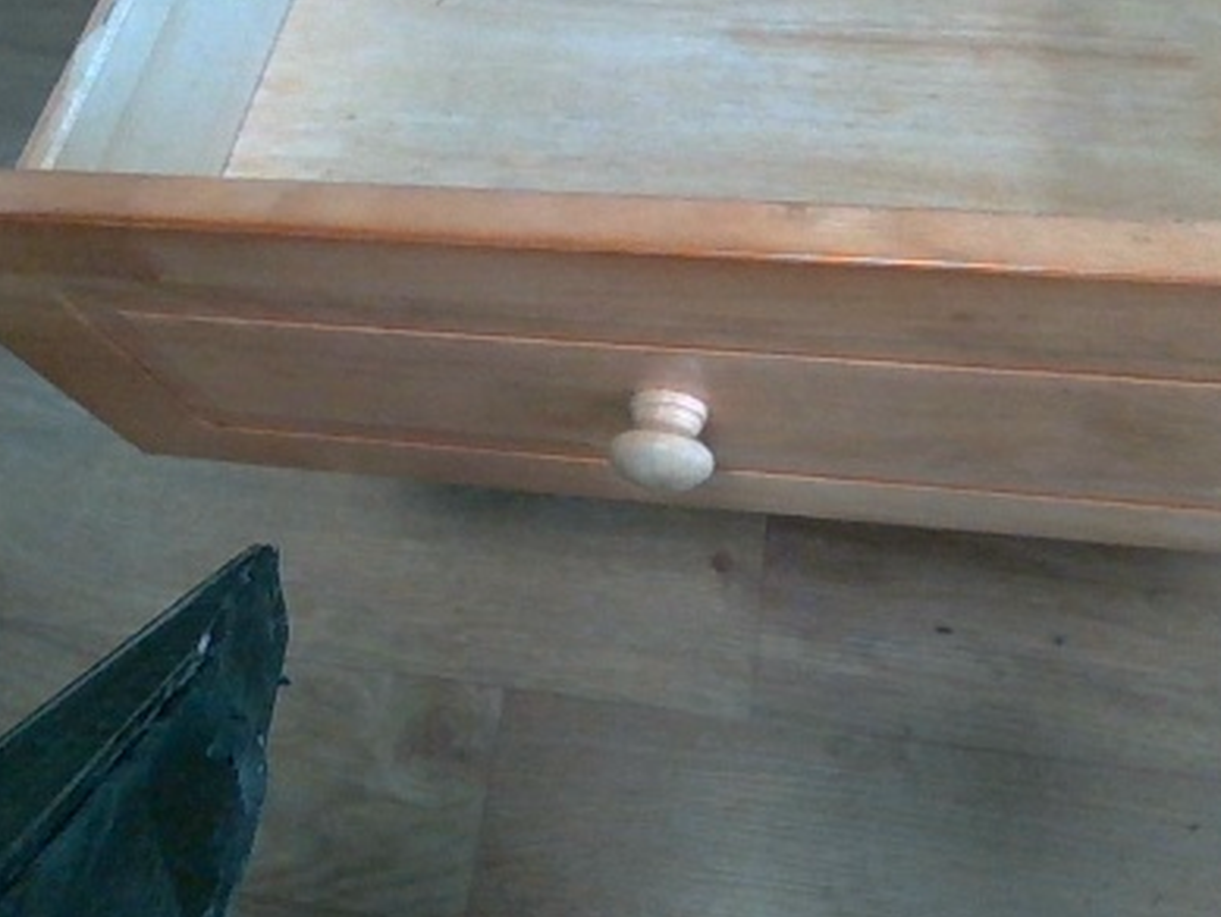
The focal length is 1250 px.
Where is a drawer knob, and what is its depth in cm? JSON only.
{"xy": [660, 456], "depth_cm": 29.1}
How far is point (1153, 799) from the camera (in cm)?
54.5
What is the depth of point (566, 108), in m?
0.393
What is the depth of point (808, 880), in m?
0.549
